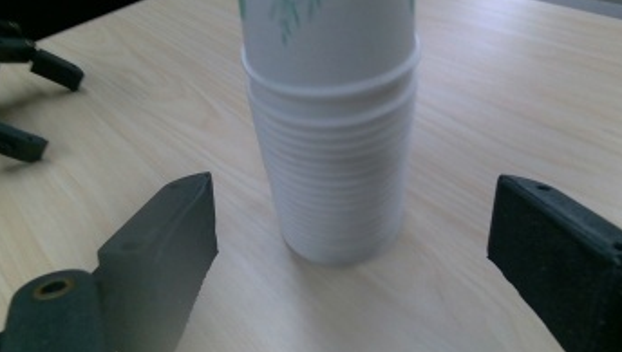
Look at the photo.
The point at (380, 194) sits 17.7 cm from the camera.
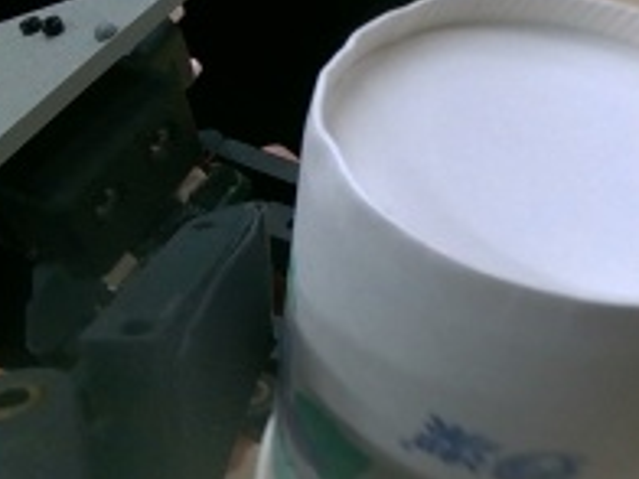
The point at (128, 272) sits 17.7 cm from the camera.
